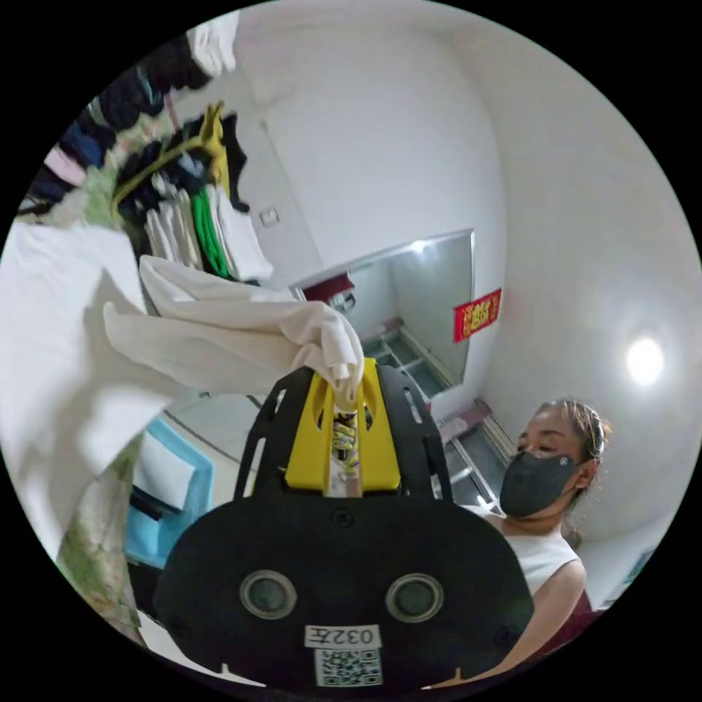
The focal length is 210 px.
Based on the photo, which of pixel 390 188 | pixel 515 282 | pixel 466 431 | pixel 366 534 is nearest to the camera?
pixel 366 534

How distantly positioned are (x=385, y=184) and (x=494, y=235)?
1.053 metres

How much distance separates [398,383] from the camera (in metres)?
0.099

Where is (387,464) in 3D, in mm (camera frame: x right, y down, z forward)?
(12, 37, 66)

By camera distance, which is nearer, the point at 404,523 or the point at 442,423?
the point at 404,523

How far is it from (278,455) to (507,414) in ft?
9.837

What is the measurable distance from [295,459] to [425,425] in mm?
52

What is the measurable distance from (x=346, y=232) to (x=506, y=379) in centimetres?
232.2

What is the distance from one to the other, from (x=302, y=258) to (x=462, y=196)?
127.2 cm

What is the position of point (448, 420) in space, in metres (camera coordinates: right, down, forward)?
(1.378, 0.884, 2.666)

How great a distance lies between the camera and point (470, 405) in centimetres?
271.3

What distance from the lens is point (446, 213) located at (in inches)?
46.35

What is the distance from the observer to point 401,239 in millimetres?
1258

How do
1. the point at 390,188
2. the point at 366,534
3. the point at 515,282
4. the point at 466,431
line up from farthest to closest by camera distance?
the point at 466,431 → the point at 515,282 → the point at 390,188 → the point at 366,534

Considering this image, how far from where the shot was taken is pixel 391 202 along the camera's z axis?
1093mm

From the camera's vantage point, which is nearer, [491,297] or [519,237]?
[519,237]

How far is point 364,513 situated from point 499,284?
2253 millimetres

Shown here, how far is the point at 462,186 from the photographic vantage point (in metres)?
1.058

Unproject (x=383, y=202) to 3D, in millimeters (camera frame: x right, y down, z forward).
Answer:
(202, -1000, 1088)

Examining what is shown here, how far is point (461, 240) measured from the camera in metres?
1.390

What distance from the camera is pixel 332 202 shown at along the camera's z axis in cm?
104.2

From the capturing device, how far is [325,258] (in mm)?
1246

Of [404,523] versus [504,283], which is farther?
[504,283]
